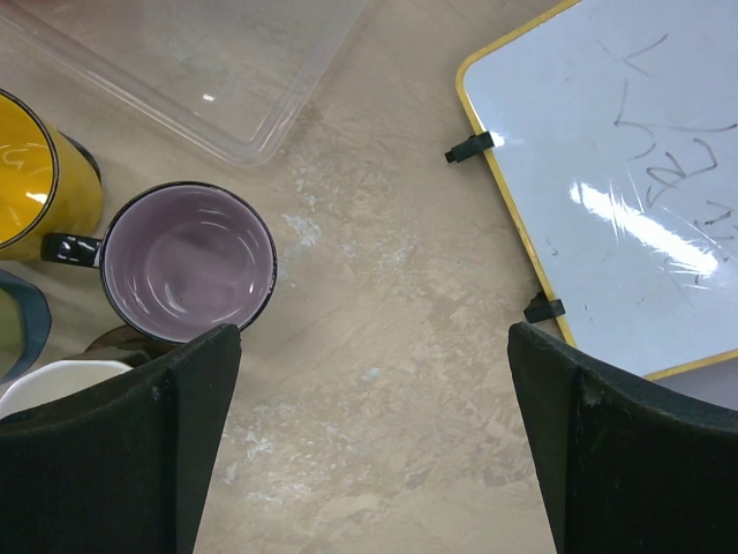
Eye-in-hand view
How far is it, along the gripper's heading, from the fingertips to the yellow cup at <52, 207>? -> about 9.3 centimeters
How far should you strafe to line up with the mauve-grey cup at <188, 254>? -> left: 13.3 centimeters
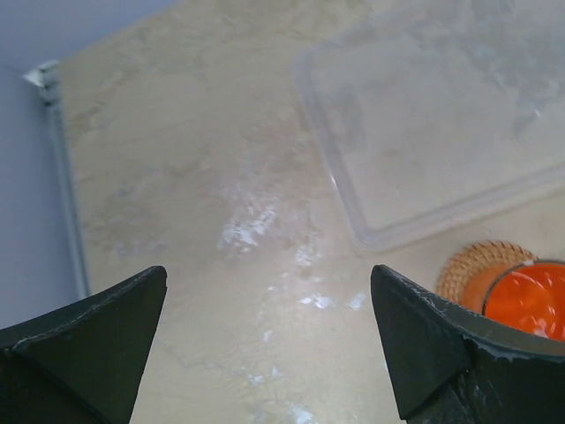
How far is it, along the gripper's heading, from the fingertips to the woven wicker coaster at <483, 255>? -> about 11.3 centimeters
How far should you strafe to line up with the woven wicker coaster? -> right: 20.2 centimeters
